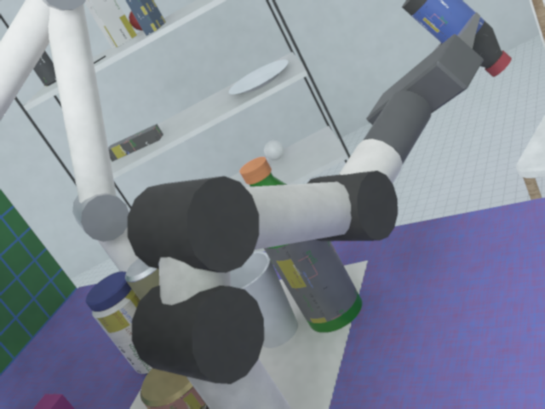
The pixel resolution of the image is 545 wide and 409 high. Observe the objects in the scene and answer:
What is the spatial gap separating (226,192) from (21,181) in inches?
133.57

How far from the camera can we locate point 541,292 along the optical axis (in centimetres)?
58.3

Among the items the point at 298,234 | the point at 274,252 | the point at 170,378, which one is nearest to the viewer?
the point at 298,234

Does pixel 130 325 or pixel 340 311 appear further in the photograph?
pixel 130 325

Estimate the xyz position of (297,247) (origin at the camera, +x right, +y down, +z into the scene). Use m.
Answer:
(0.025, 0.043, 0.631)

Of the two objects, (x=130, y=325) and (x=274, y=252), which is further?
(x=130, y=325)

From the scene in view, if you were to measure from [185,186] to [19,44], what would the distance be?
0.473m

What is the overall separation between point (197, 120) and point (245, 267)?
3.967ft

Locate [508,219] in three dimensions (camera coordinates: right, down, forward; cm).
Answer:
(26.4, 1.7, 69.9)

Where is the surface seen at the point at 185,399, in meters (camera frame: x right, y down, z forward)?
(-0.092, 0.205, 0.659)

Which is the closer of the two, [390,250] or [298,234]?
[298,234]

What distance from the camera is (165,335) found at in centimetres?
41.6

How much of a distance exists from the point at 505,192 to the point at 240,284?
1.899 meters

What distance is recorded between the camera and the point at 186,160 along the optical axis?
357.7cm

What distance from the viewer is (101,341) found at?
3.006 feet

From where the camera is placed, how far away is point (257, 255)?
70.8 centimetres

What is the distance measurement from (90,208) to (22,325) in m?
0.361

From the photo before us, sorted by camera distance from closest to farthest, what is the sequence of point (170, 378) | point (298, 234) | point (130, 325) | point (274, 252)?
point (298, 234) < point (274, 252) < point (170, 378) < point (130, 325)

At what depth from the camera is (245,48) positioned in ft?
11.049

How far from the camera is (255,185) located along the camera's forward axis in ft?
2.045

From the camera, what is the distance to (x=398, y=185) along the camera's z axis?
2.826m

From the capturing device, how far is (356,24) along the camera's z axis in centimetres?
338.1

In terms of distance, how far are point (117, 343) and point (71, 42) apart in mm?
376
